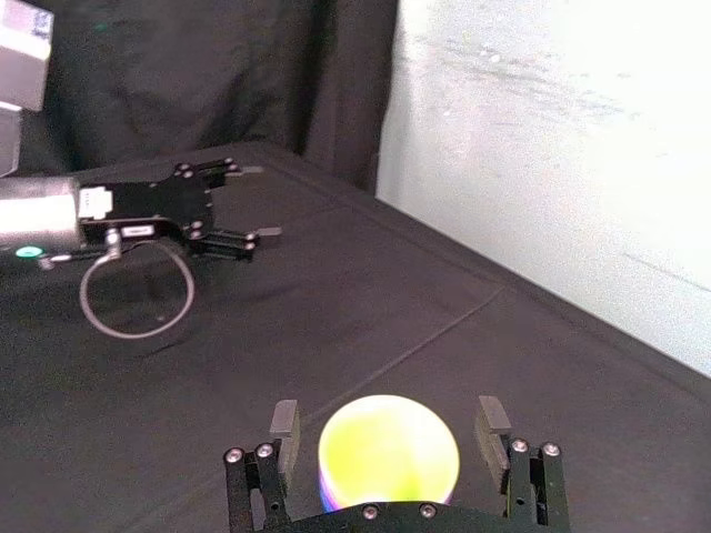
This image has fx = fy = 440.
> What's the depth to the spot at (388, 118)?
Estimated at 956 mm.
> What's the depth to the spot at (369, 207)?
Estimated at 639 mm.
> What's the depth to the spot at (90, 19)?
Estimated at 628 mm.
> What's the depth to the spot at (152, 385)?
Estimated at 353 mm.
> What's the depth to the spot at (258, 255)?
Estimated at 516 mm.
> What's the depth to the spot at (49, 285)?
Estimated at 447 mm.
